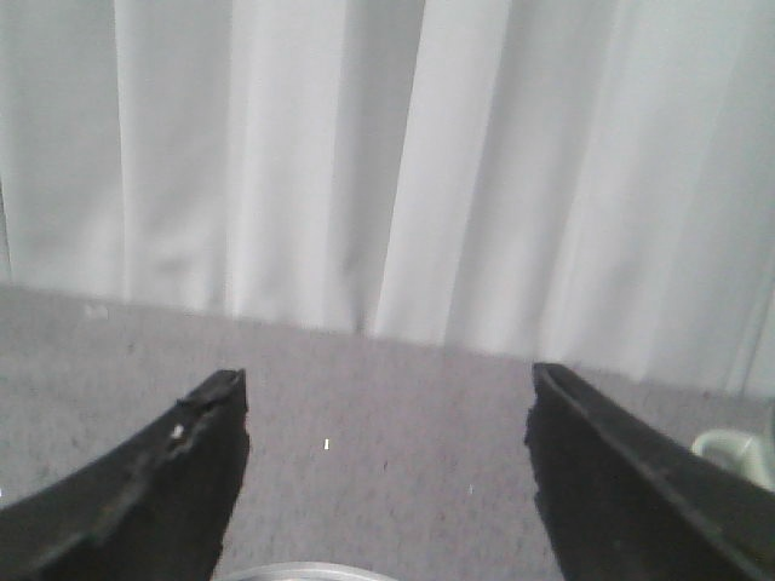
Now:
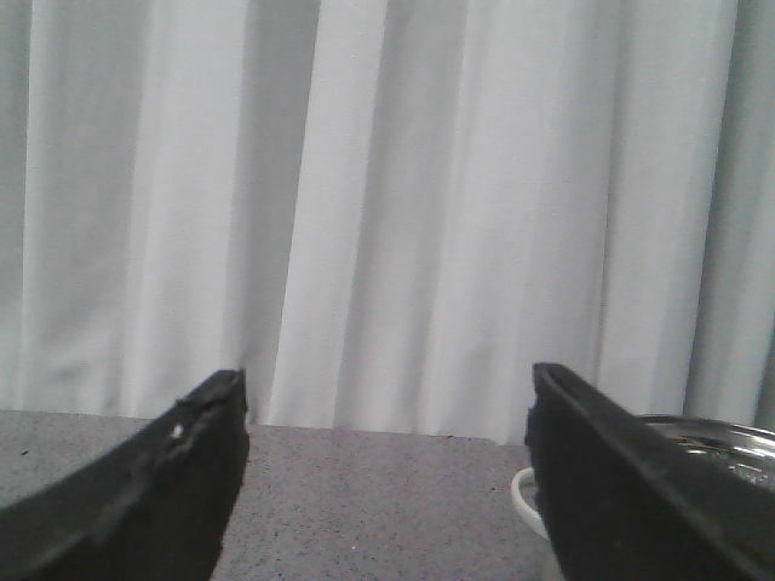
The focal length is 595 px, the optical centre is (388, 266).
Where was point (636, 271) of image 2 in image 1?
out of view
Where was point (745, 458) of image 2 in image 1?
out of view
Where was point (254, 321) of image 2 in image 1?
[362, 226]
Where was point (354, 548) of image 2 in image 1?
[471, 491]
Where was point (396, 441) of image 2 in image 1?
[515, 366]
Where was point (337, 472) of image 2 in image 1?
[449, 398]
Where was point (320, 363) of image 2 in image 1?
[433, 277]
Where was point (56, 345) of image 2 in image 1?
[159, 240]
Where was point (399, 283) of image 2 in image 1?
[531, 189]
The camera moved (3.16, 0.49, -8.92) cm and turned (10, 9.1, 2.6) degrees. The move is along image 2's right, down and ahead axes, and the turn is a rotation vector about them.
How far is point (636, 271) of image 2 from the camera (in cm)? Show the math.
Match in image 1: out of view, so can't triangulate
Depth by eye ≈ 67.3 cm
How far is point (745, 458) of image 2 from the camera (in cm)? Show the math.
Match in image 1: out of view, so can't triangulate
Depth by eye ≈ 45.6 cm
